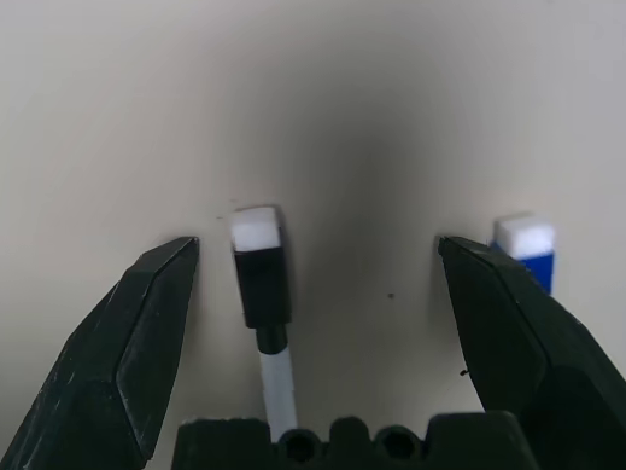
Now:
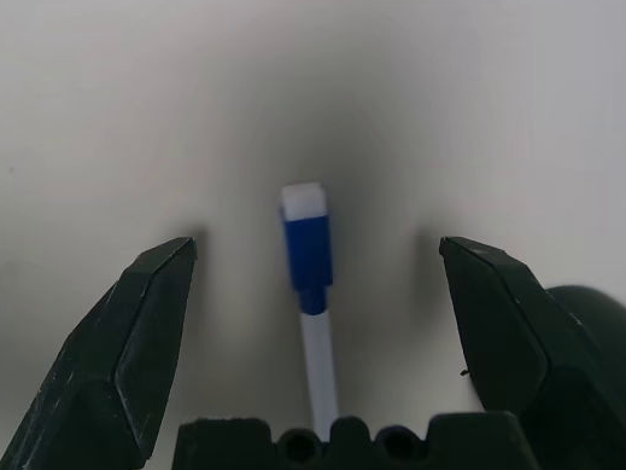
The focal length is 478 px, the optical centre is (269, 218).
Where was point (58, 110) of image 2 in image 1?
[253, 153]
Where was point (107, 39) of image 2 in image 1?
[312, 75]
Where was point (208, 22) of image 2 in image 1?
[421, 50]
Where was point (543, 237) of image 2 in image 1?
out of view
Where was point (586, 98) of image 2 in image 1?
out of view
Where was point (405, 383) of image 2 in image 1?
hidden
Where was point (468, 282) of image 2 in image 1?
on the gripper
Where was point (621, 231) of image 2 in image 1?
out of view
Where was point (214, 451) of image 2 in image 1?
on the gripper
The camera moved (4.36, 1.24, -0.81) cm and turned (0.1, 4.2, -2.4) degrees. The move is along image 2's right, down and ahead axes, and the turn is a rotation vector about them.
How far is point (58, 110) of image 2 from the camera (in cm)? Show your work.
In image 1: (253, 153)
Lens distortion: small
With the camera's turn undone = (253, 153) rotated by (-0.1, -4.2, 2.4) degrees = (221, 152)
Parallax in x = 221 - 58 = 163 px
Pixels from centre = 221 - 269 = -48 px
Depth = (focal length × move right - pixels from centre × move ahead) / parallax = (478 × 4.36 - (-48) × (-0.81)) / 163 = (2084.08 - 38.88) / 163 = 2045.2 / 163 = 12.5 cm
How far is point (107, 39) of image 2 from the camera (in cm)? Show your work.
In image 1: (312, 75)
Lens distortion: small
With the camera's turn undone = (312, 75) rotated by (-0.1, -4.2, 2.4) degrees = (283, 78)
Parallax in x = 283 - 107 = 176 px
Pixels from centre = 283 - 269 = 14 px
Depth = (focal length × move right - pixels from centre × move ahead) / parallax = (478 × 4.36 - 14 × (-0.81)) / 176 = (2084.08 - (-11.34)) / 176 = 2095.42 / 176 = 11.9 cm
